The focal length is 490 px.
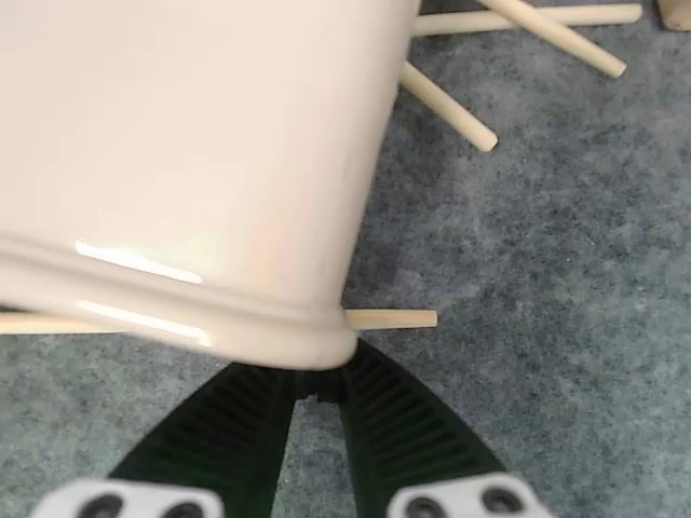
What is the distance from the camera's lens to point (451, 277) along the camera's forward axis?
0.136 meters

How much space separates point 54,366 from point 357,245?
8.3 cm

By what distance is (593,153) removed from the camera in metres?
0.143

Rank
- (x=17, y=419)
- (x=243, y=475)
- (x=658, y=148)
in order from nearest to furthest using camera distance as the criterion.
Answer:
1. (x=243, y=475)
2. (x=17, y=419)
3. (x=658, y=148)

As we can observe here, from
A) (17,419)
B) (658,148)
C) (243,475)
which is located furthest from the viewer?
(658,148)

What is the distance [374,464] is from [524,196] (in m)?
0.090

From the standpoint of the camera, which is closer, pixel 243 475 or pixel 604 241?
pixel 243 475

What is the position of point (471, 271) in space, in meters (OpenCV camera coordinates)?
(0.032, 0.003, 0.137)

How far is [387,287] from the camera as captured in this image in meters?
0.134

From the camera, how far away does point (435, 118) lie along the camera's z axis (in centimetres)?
13.9

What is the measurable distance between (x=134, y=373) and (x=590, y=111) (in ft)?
0.481

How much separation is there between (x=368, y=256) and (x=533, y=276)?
4.7cm

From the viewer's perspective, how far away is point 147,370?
0.126 m

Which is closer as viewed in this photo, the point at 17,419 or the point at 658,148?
the point at 17,419

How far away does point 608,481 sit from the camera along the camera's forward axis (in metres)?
0.136

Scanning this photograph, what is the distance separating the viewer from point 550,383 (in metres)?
0.137

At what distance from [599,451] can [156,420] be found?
0.394ft

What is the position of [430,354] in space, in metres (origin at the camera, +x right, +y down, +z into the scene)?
(0.020, 0.026, 0.134)

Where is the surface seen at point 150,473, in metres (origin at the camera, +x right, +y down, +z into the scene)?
(-0.033, 0.034, 0.078)

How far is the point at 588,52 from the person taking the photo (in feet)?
0.447

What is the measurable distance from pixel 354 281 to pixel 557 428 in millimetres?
70

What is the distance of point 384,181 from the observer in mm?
136
